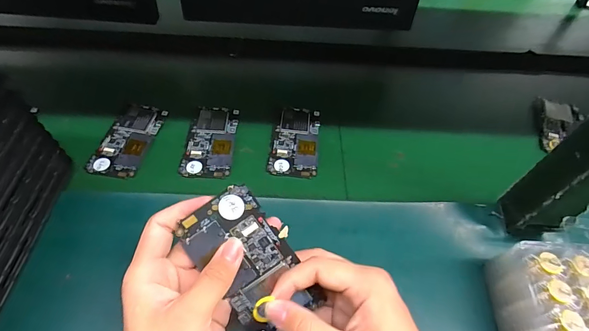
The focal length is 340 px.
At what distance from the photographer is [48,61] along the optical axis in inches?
24.17

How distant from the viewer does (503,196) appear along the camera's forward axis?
0.406m

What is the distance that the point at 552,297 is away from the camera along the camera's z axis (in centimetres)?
29.5

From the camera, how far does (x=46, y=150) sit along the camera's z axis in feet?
1.241

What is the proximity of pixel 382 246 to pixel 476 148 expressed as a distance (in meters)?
0.227

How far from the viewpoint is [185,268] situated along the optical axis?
0.269 m

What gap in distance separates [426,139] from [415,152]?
39 mm

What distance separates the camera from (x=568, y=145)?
319mm

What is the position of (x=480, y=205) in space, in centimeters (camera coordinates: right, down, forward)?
(22.9, 4.9, 42.3)

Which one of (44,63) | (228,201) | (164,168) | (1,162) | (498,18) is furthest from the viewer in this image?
(498,18)

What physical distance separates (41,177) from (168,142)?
14.9 centimetres

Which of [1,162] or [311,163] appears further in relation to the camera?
[311,163]

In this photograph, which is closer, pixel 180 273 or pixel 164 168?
pixel 180 273

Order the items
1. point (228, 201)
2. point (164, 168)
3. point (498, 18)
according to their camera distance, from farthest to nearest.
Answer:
point (498, 18) → point (164, 168) → point (228, 201)

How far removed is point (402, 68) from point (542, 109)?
0.248 meters

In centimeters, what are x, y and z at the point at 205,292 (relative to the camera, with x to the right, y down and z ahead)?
(-6.1, 8.7, 23.1)

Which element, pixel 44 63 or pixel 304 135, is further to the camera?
pixel 44 63

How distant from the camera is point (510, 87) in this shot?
2.043 feet

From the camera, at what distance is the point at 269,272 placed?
10.82 inches

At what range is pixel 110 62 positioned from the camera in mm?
630

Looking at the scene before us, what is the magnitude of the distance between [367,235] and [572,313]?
18.5 centimetres

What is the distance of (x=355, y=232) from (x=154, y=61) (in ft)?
1.659

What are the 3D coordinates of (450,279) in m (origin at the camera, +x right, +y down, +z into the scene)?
(0.169, 0.123, 0.371)
